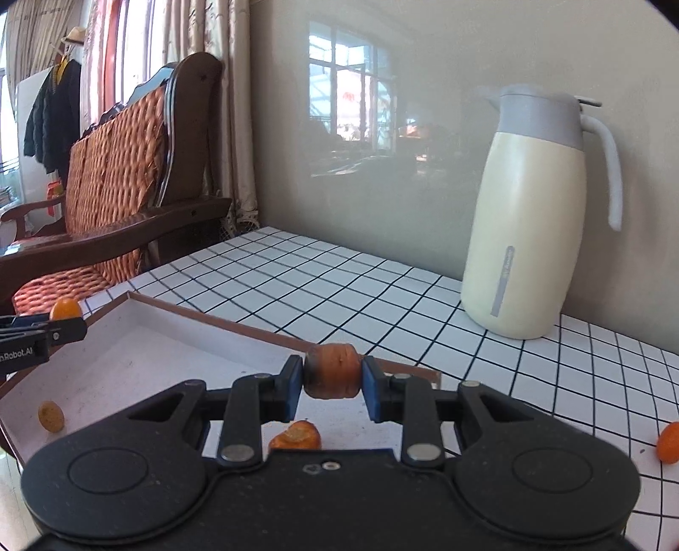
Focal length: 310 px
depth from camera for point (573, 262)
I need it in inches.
About 10.9 inches.
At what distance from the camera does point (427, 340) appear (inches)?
Its depth is about 12.8 inches.
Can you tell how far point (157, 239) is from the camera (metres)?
Somewhere near 0.561 metres.
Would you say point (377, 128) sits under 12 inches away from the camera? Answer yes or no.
No.
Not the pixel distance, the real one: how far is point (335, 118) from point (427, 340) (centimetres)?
They're about 41.9 centimetres apart.
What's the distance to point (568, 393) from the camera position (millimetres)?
Point (568, 393) sits about 234 millimetres away.
